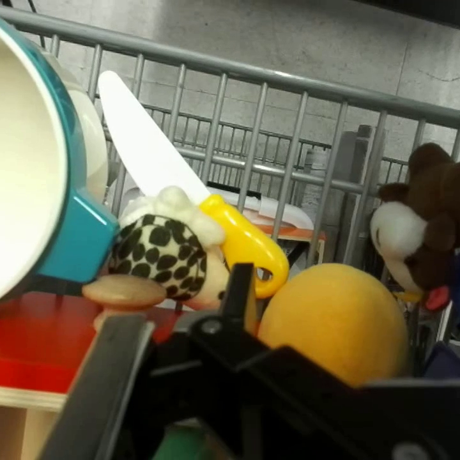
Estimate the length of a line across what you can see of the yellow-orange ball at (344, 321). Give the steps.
Real span: about 6.2 cm
Edge pixels: (278, 290), (406, 351)
Span in the image = sqrt((406 - 278)^2 + (351 - 290)^2) = 142 px
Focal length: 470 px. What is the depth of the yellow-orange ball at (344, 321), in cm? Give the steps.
Distance from the camera = focal length * real span / span in the image = 470 * 6.2 / 142 = 20.5 cm
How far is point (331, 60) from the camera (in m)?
0.939
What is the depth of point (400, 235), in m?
0.211
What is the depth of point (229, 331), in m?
0.113
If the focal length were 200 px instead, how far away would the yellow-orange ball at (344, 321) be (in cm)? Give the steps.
Distance from the camera = focal length * real span / span in the image = 200 * 6.2 / 142 = 8.7 cm
